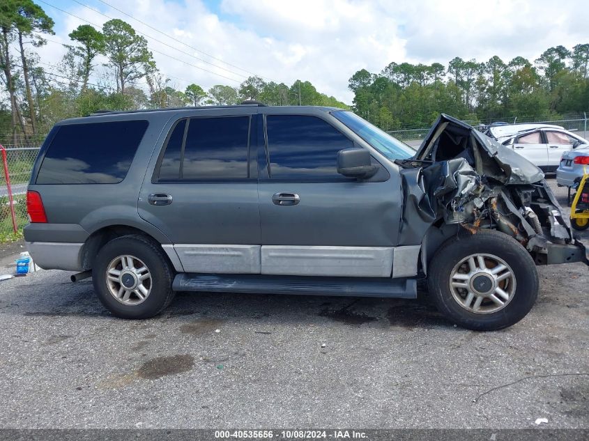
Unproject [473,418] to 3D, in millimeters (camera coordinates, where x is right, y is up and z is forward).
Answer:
(1076, -1189, 2859)

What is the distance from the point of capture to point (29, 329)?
4578 mm

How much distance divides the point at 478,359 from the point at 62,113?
41.6 m

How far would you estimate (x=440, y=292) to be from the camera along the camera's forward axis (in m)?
3.99

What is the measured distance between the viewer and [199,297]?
5289 mm

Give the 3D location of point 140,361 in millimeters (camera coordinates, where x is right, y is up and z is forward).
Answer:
(-1229, -1129, 3799)

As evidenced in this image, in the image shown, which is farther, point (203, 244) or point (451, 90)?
point (451, 90)

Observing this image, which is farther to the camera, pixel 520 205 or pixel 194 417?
pixel 520 205

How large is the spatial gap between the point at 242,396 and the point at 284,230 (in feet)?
4.91

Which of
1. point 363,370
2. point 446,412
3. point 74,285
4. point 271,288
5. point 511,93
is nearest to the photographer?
point 446,412

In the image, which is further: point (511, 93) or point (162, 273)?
point (511, 93)

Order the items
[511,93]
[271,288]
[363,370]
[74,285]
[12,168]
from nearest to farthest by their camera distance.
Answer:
1. [363,370]
2. [271,288]
3. [74,285]
4. [12,168]
5. [511,93]

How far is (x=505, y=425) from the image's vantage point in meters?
2.78

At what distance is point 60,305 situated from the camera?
5262mm

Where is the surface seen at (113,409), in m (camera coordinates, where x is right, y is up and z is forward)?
(-1.19, -1.25, 3.14)

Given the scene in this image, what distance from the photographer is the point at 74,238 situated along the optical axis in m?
4.63

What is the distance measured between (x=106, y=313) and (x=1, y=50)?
42.3 m

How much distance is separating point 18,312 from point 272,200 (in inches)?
123

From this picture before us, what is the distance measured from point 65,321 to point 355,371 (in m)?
3.02

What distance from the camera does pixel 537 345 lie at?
3713 millimetres

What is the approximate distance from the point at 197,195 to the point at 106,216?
0.93 metres

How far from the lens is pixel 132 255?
4555 millimetres

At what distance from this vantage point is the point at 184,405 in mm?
3148
